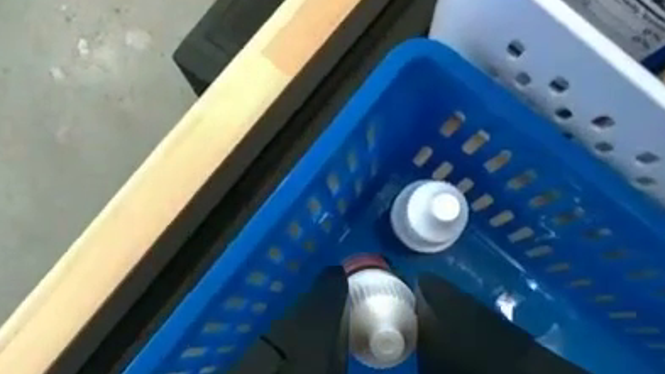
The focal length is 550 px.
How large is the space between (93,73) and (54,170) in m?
0.189

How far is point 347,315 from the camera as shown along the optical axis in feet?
0.297

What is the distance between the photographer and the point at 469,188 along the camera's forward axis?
14.6 cm

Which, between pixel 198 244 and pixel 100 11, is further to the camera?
pixel 100 11

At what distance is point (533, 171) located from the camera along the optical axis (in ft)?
0.397

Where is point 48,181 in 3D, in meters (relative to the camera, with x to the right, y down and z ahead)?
(-0.506, -0.009, 0.968)

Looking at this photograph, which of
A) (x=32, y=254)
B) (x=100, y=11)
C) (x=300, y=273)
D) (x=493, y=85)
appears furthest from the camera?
(x=100, y=11)

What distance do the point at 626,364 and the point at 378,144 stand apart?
3.96 inches

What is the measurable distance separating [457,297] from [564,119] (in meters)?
0.048

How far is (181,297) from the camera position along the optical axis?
146mm

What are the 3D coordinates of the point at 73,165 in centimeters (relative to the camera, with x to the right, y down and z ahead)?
(-46.3, -3.9, 97.3)

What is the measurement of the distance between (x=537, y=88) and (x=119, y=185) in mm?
949

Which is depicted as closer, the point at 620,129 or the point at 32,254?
the point at 620,129

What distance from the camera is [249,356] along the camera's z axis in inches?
2.72

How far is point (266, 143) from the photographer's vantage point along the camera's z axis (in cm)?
15.1

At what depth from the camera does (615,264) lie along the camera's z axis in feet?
0.428

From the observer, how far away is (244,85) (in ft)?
0.531
